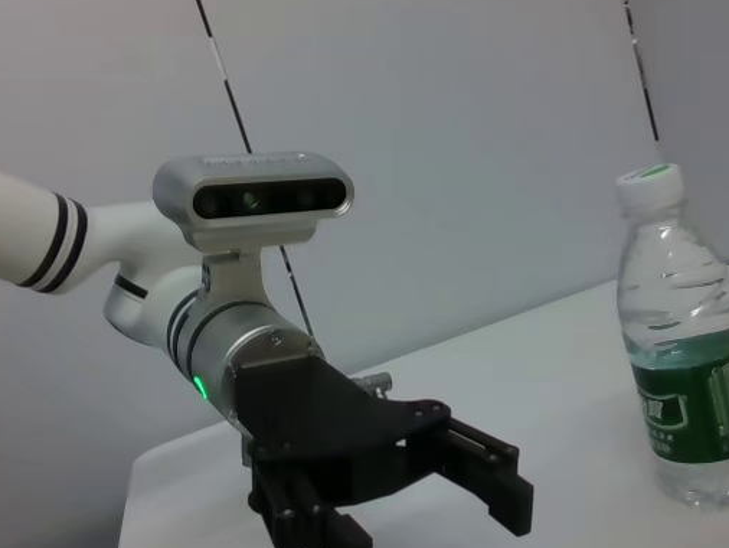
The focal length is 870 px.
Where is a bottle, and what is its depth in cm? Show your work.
Location: (689, 364)
Opposite edges: (649, 170), (721, 505)
Apparent size = √((721 − 649)² + (505 − 170)²) = 343 px
Actual size ≈ 17.9 cm
Depth = focal length × actual size / apparent size = 870 × 17.9 / 343 = 45.4 cm
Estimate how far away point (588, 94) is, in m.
0.890
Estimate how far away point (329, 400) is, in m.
0.386
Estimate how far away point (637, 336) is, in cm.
45.0
